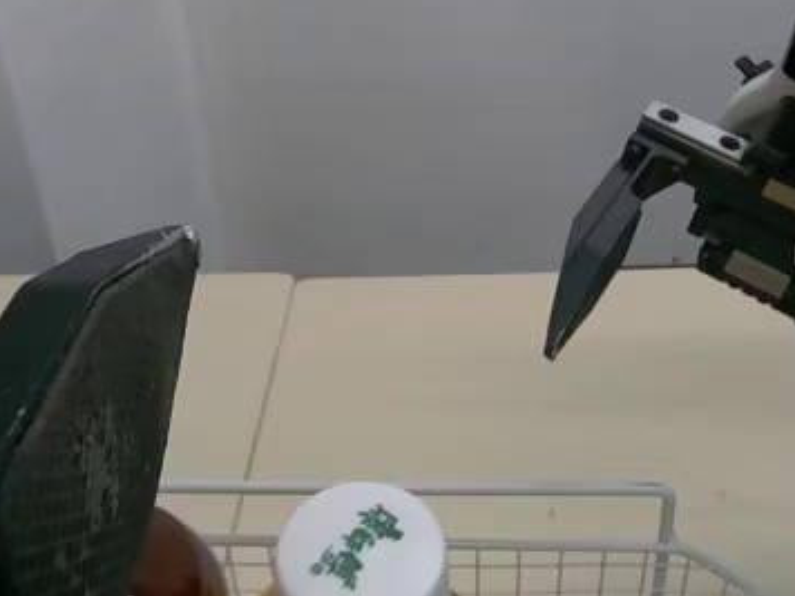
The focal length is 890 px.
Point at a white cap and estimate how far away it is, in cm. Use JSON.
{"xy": [360, 585], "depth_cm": 13.8}
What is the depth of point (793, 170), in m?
0.220
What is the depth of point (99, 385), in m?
0.072
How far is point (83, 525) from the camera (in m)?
0.069
